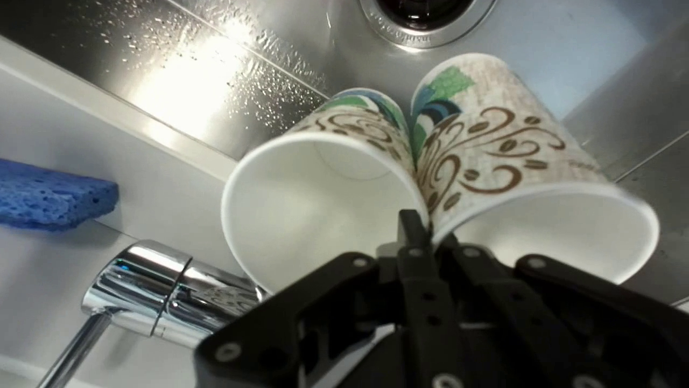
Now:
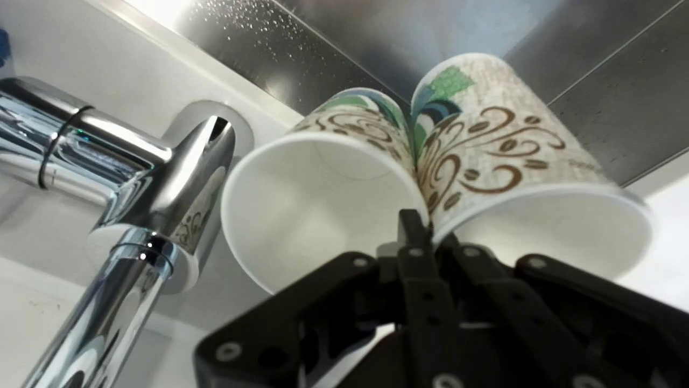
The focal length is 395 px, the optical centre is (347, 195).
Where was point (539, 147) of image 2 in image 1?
moved
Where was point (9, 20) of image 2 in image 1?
[120, 177]
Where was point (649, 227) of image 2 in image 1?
moved
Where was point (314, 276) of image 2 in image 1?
on the gripper
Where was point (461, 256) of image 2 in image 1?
on the gripper
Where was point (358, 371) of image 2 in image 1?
on the gripper
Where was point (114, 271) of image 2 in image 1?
out of view
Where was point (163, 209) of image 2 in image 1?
hidden
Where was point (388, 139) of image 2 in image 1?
moved
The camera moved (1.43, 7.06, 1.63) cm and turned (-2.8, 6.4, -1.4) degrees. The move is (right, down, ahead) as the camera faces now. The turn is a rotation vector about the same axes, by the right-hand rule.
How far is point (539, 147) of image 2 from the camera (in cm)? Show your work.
In image 1: it moved, so can't triangulate
Depth by eye: about 14.2 cm
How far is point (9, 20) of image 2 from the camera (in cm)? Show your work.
In image 1: (120, 177)
Lens distortion: small
Without the rotation = (120, 177) rotated by (2.8, -6.4, 1.4) degrees = (57, 149)
Shift in y = 149 - 20 = 129 px
Pixels from centre = 149 - 195 = -46 px
Depth = (focal length * move down - pixels from centre * move ahead) / shift = (395 * 7.06 - (-46) * 1.63) / 129 = (2788.7 - (-74.98)) / 129 = 2863.68 / 129 = 22.2 cm
